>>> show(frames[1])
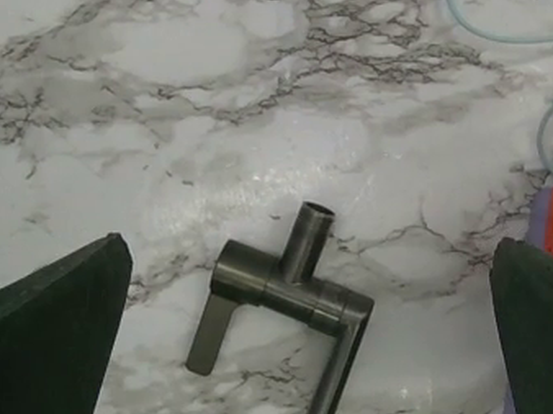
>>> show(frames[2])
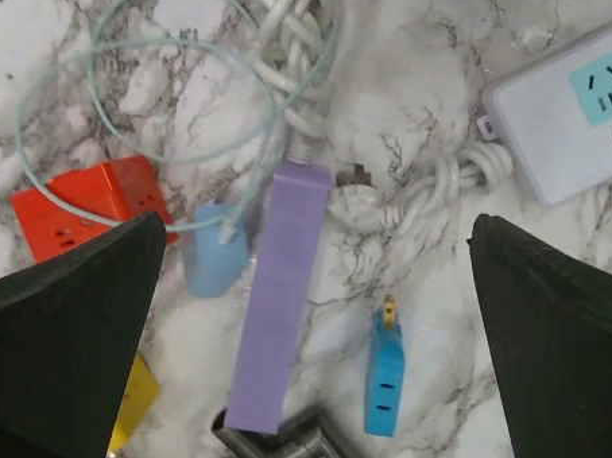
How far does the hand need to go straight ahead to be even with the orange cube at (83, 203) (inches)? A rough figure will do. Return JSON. {"answer_in": 3}
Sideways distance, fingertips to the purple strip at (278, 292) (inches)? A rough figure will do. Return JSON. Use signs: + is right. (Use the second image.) {"right_in": -1}
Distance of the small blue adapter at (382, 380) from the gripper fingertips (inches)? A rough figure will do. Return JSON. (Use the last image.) {"answer_in": 7}
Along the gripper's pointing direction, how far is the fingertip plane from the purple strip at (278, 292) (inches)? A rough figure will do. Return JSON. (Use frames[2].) {"answer_in": 2}
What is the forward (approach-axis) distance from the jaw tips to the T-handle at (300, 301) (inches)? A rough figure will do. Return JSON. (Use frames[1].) {"answer_in": 3}
